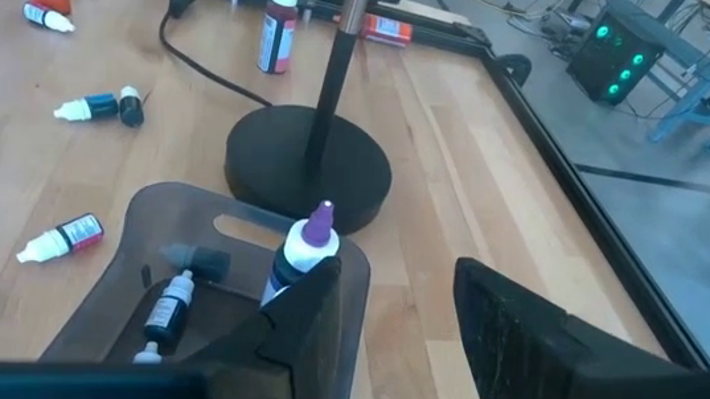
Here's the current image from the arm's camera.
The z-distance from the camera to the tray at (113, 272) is 228mm.
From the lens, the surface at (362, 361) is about 290mm away.
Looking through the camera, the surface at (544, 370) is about 62mm away.
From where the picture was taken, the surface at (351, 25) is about 299mm away.
